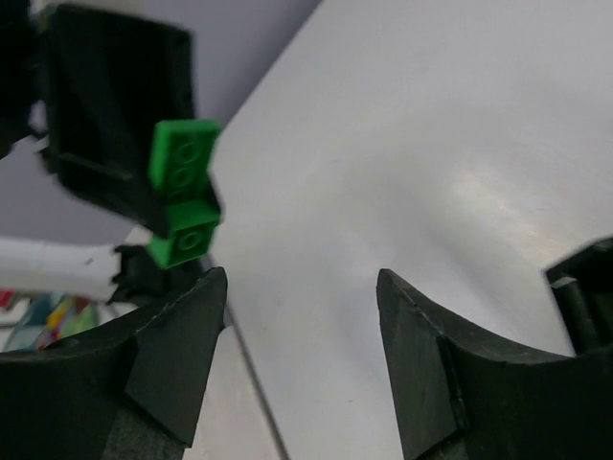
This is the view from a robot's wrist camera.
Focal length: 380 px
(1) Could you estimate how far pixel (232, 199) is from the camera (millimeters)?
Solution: 673
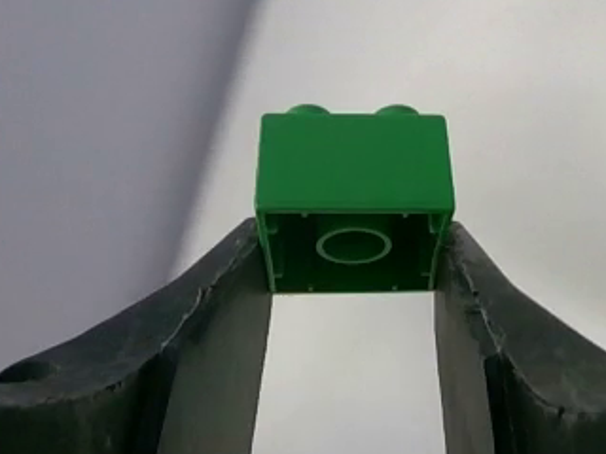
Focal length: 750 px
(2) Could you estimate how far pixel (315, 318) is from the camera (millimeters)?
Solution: 613
